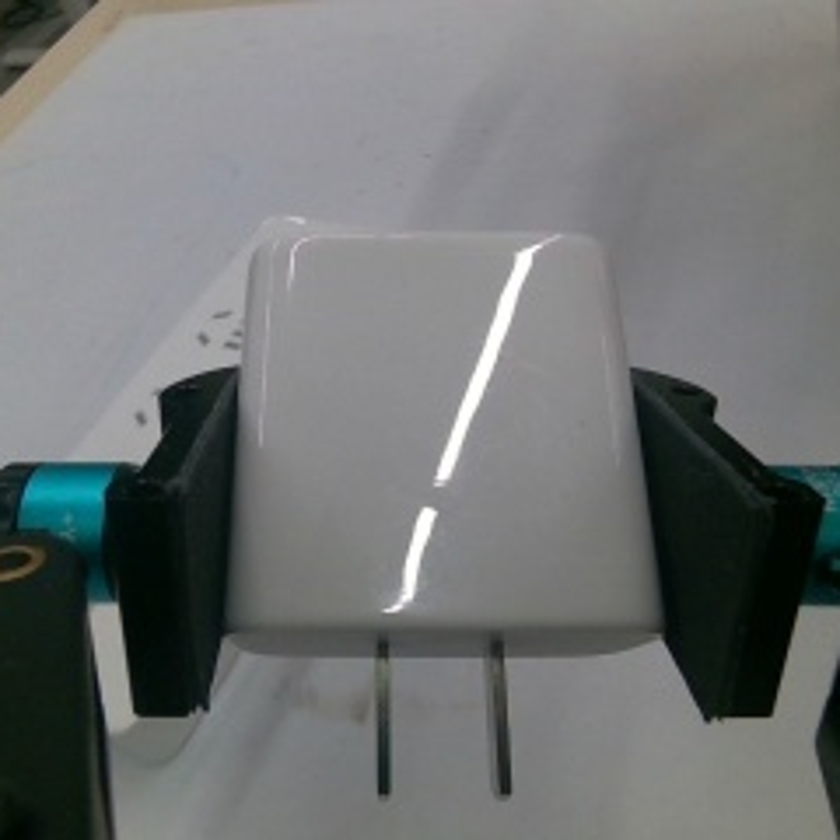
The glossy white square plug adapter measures 50 mm across.
